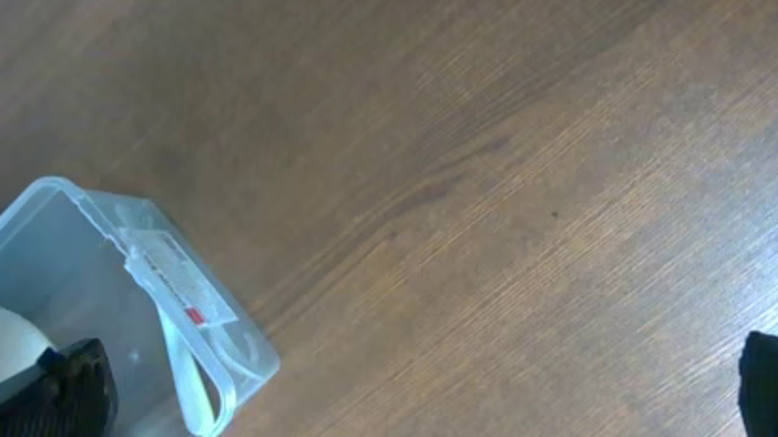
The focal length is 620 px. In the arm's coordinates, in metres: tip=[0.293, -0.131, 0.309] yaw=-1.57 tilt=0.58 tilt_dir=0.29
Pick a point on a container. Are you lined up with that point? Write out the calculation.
Container: pixel (84, 263)
Where the gripper would land: (501, 260)
Offset right in the picture ≈ -0.311 m
Offset up in the picture ≈ -0.009 m
Picture right, in the arm's axes = (cos(yaw), sin(yaw)) = (cos(-1.57), sin(-1.57)) = (0.001, -1.000)
Picture up, in the arm's axes = (-sin(yaw), cos(yaw)) = (1.000, 0.001)
Move = offset right · picture right + offset up · picture up = -0.311 · (0.001, -1.000) + (-0.009) · (1.000, 0.001) = (-0.009, 0.311) m
Goal = tip + move = (0.293, -0.131) + (-0.009, 0.311) = (0.284, 0.180) m
Length of the move = √((-0.009)² + 0.311²) = 0.311 m
Lined up (within 0.02 m)? 0.311 ≥ 0.02, so no
